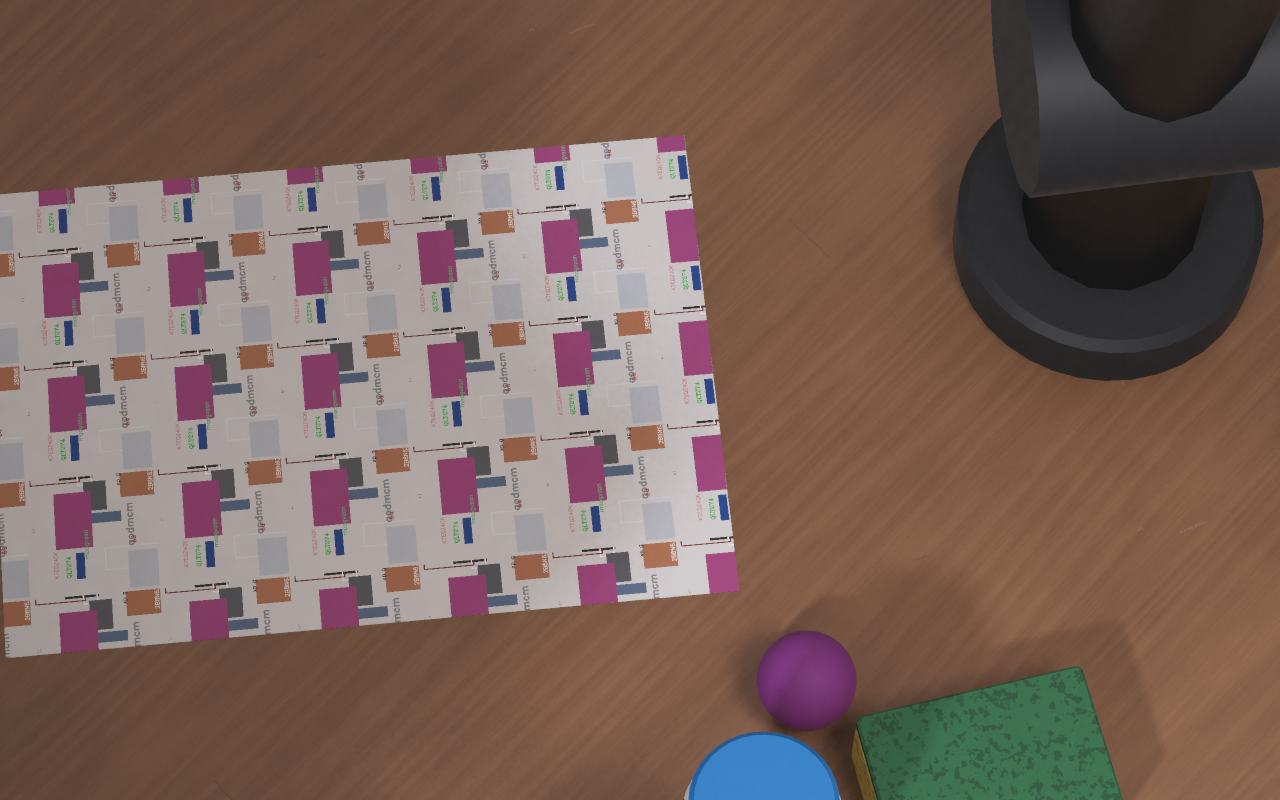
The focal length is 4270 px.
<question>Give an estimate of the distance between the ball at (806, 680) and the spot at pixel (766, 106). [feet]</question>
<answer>0.9 feet</answer>
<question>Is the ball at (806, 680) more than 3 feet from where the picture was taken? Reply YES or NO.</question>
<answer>YES</answer>
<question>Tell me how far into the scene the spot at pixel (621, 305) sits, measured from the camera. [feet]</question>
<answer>5.9 feet</answer>
